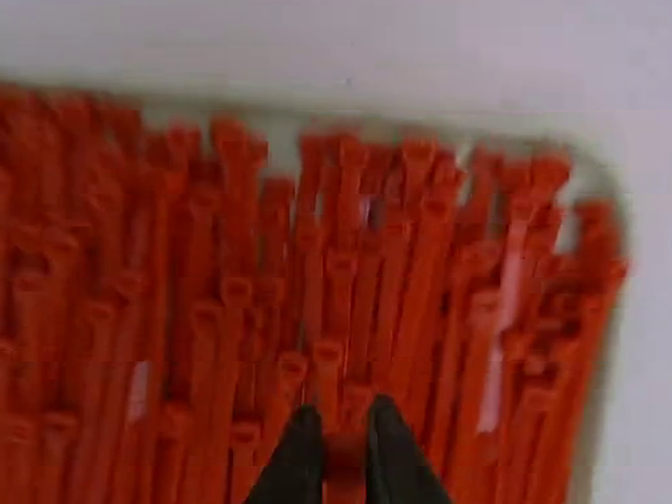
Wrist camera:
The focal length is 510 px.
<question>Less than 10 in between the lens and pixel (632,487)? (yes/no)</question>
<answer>yes</answer>
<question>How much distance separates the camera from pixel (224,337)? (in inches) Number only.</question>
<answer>6.5</answer>
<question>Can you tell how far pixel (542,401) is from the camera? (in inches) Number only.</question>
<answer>6.7</answer>
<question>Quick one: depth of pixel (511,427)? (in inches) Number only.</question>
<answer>6.9</answer>
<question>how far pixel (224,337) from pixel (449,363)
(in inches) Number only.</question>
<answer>2.9</answer>
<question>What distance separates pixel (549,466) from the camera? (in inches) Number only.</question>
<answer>7.0</answer>
